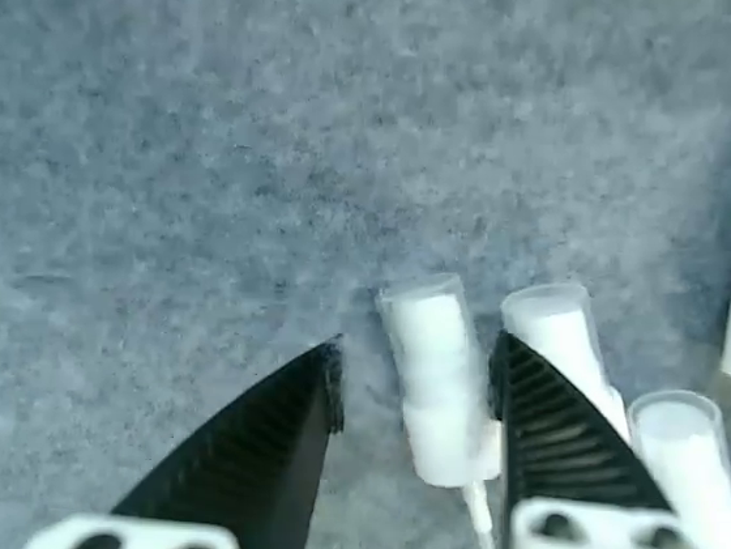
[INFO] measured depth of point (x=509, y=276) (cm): 13.4
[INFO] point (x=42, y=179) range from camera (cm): 13.1
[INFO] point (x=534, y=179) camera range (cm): 12.9
